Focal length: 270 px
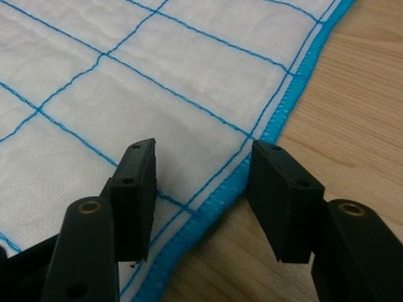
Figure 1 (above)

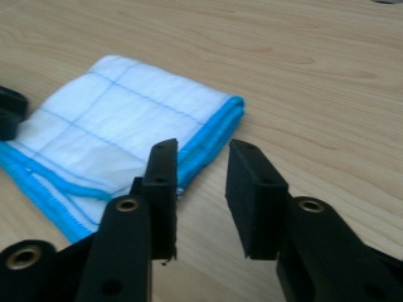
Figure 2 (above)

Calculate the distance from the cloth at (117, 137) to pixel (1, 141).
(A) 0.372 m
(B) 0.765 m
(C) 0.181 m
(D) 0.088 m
D
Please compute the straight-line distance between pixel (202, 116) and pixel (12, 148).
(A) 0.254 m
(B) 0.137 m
B
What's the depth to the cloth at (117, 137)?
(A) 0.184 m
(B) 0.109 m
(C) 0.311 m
A
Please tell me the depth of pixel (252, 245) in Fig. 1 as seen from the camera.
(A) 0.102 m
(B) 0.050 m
A
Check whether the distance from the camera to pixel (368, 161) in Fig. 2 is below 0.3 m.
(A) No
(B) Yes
B
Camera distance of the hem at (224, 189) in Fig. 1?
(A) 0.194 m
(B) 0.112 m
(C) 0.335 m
B
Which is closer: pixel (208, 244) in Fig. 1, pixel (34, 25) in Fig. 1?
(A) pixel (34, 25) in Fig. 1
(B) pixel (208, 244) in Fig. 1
B
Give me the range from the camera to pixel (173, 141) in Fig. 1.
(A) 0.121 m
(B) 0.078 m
A
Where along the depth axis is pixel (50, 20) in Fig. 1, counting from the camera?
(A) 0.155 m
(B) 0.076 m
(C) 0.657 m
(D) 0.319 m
A
